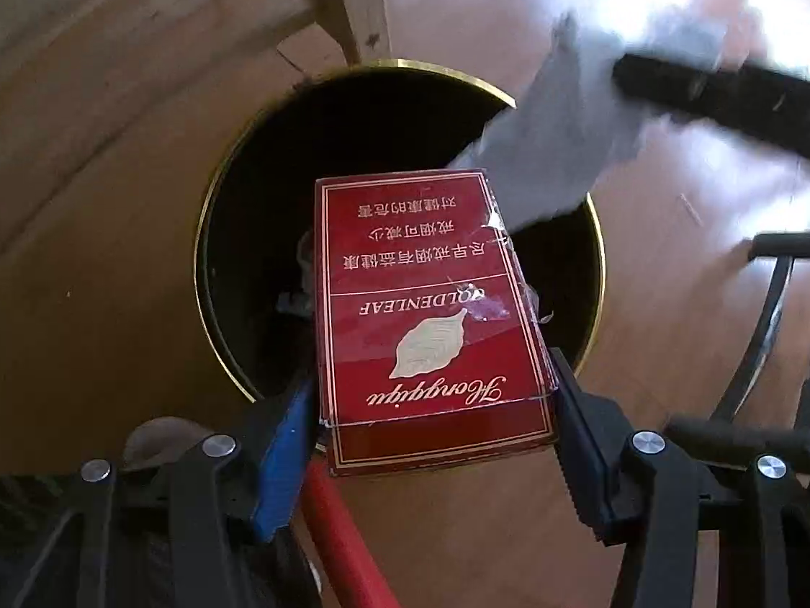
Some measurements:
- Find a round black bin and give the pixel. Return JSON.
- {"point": [254, 214]}
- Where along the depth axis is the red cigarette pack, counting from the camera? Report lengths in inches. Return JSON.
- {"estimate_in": 4.5}
